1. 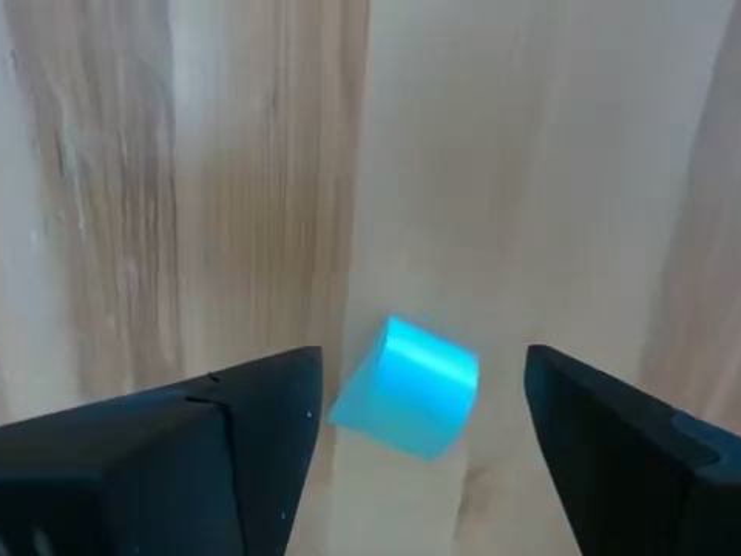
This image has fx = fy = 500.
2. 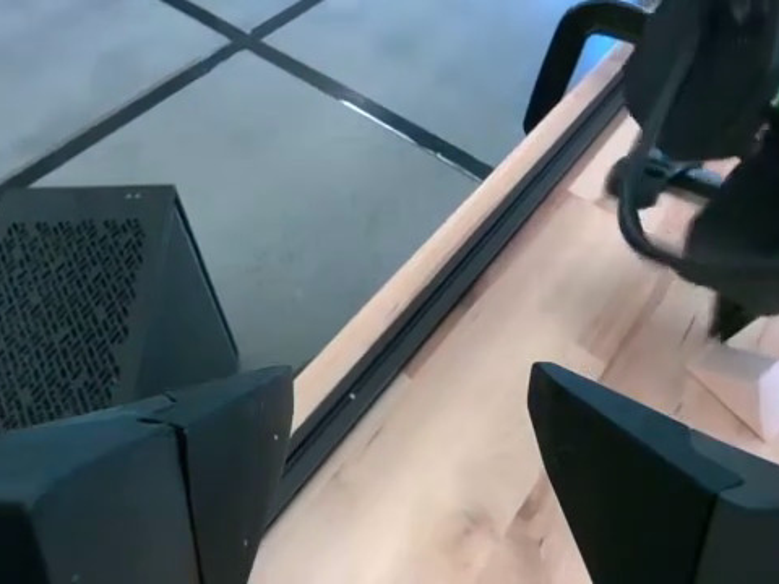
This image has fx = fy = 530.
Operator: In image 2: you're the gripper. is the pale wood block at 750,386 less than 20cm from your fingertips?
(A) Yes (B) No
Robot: (B) No
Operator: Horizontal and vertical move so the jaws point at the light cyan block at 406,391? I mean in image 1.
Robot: left by 0.3cm and down by 1.5cm
